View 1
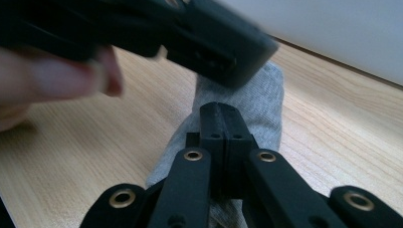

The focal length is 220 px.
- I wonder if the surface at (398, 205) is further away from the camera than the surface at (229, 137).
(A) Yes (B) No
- A
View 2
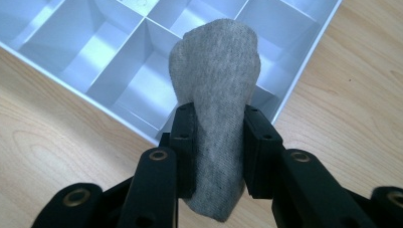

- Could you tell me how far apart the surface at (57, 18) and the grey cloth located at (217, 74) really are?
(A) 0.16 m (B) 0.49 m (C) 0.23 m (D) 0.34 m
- A
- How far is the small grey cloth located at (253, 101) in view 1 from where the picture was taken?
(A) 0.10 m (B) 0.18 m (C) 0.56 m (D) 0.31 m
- A
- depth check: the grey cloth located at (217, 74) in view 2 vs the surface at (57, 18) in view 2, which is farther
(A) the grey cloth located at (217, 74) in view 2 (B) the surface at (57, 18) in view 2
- B
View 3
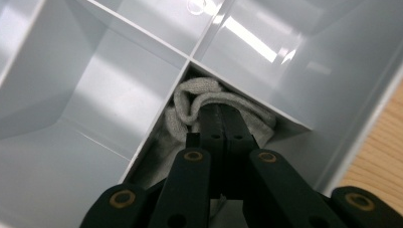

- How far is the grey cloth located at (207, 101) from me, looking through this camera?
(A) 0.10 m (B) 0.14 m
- A
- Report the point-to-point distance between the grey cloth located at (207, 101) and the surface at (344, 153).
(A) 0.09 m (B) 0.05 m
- B
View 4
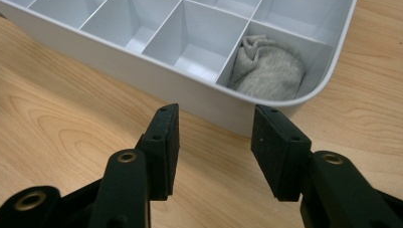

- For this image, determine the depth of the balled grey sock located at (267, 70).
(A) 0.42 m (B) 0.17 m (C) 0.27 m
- B
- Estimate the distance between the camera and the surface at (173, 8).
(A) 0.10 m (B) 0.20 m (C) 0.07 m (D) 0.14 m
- B
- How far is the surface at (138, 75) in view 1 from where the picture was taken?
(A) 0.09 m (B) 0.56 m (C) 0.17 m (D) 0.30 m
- C
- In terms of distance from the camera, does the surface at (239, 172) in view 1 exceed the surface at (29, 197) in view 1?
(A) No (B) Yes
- A
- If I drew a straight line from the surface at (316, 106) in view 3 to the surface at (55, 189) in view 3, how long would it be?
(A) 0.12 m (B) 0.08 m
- A
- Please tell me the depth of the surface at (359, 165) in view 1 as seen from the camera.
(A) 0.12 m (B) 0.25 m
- A
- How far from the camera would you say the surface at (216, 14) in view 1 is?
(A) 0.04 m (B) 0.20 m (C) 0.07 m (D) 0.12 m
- C
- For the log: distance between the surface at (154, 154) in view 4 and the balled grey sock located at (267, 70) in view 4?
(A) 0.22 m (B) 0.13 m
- B
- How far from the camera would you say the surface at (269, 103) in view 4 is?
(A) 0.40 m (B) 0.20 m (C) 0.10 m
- C
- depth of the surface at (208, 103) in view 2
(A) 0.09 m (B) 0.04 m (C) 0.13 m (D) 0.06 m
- A
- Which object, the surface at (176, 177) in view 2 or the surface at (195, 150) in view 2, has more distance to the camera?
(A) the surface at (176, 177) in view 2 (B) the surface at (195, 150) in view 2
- B
